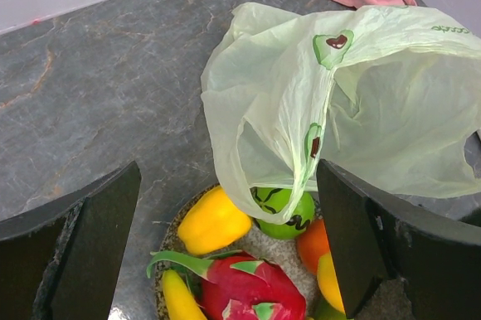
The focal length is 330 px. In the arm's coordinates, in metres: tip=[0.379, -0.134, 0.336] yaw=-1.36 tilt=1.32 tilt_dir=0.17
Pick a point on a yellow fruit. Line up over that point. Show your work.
Yellow fruit: pixel (210, 219)
Going straight down, the gripper lands at: (191, 238)
Error right in the picture ≈ 0.020 m
Error up in the picture ≈ 0.020 m
Picture right, in the arm's axes = (cos(yaw), sin(yaw)) = (cos(-1.36), sin(-1.36)) = (0.209, -0.978)
Picture up, in the arm's axes = (-sin(yaw), cos(yaw)) = (0.978, 0.209)
Move = error right × picture right + error up × picture up = 0.020 × (0.209, -0.978) + 0.020 × (0.978, 0.209) = (0.024, -0.015) m
Goal = tip + move = (0.379, -0.134) + (0.024, -0.015) = (0.403, -0.149) m
Distance to move = √(0.024² + (-0.015)²) = 0.028 m
Lined up already (within 0.02 m)? 0.028 ≥ 0.02, so no
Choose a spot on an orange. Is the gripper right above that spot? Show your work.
Orange: pixel (313, 244)
Going straight down, the gripper lands at: (191, 238)
Error right in the picture ≈ 0.156 m
Error up in the picture ≈ -0.004 m
Picture right, in the arm's axes = (cos(yaw), sin(yaw)) = (cos(-1.36), sin(-1.36)) = (0.209, -0.978)
Picture up, in the arm's axes = (-sin(yaw), cos(yaw)) = (0.978, 0.209)
Move = error right × picture right + error up × picture up = 0.156 × (0.209, -0.978) + (-0.004) × (0.978, 0.209) = (0.029, -0.153) m
Goal = tip + move = (0.379, -0.134) + (0.029, -0.153) = (0.408, -0.287) m
Distance to move = √(0.029² + (-0.153)²) = 0.156 m
Lined up (within 0.02 m)? 0.156 ≥ 0.02, so no
